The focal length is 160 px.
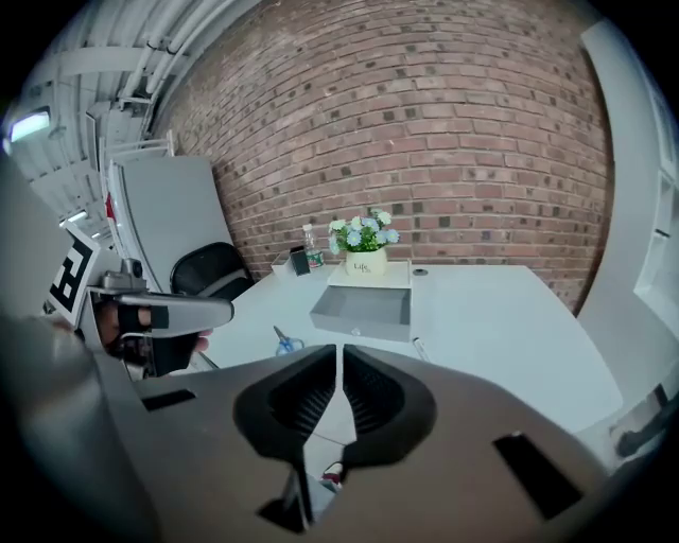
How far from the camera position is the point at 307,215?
731 mm

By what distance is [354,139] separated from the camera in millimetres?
514

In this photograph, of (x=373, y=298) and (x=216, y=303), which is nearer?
(x=216, y=303)

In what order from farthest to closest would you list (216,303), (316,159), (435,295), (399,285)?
1. (316,159)
2. (435,295)
3. (399,285)
4. (216,303)

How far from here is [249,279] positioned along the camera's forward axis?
96.1 cm

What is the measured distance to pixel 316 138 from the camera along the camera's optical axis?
1.812 ft

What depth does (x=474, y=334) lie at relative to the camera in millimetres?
287

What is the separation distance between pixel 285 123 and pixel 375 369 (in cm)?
88.7

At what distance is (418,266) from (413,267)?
0.082 ft

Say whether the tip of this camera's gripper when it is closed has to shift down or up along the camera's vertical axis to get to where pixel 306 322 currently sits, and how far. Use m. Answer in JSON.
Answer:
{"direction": "down", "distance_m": 0.104}

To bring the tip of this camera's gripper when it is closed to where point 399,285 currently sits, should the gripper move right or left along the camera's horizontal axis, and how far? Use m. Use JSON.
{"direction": "right", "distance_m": 0.160}

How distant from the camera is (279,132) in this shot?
57.7 cm

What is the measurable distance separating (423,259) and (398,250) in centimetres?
11.5

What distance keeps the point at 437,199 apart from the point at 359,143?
0.364m

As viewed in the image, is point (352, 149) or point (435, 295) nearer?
point (435, 295)

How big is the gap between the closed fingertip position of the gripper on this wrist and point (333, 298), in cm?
38.1

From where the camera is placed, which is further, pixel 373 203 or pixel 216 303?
pixel 373 203

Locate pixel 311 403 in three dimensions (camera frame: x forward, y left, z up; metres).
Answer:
(0.071, 0.016, -0.073)

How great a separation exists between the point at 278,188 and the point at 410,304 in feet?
2.494

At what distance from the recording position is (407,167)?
0.502 metres

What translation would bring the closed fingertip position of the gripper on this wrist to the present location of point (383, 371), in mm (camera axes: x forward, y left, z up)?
(-43, -26, 6)

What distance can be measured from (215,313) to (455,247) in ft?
2.429

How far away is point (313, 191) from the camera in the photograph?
66.6cm

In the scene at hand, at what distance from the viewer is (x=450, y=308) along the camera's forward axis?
15.03 inches

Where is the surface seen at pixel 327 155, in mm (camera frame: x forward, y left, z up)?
(575, 55, 462)

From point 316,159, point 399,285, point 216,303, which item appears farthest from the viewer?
point 316,159

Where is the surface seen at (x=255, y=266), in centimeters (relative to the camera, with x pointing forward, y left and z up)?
(103.5, 59.2, 1.1)
